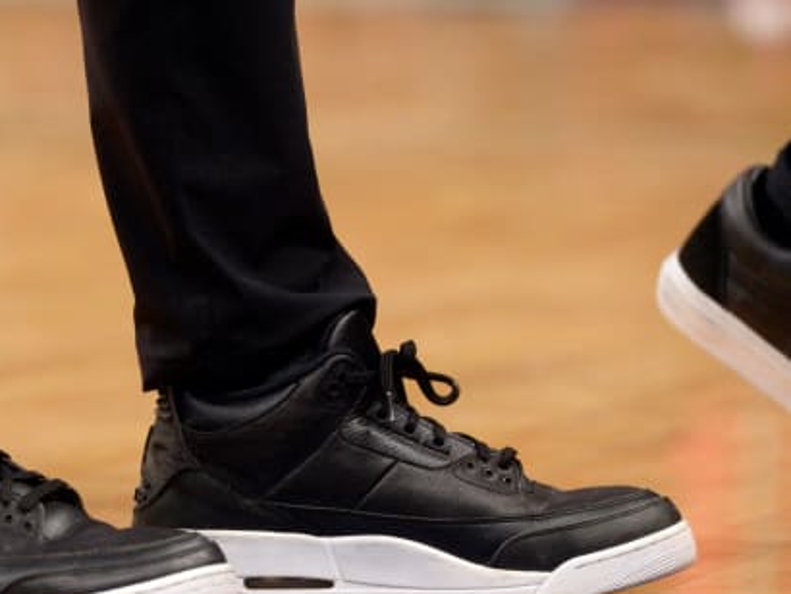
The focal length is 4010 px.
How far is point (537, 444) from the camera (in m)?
2.753
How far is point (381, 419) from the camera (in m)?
2.267
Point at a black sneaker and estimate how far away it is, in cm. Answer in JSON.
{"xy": [386, 498], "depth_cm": 225.2}
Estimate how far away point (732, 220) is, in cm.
246.3
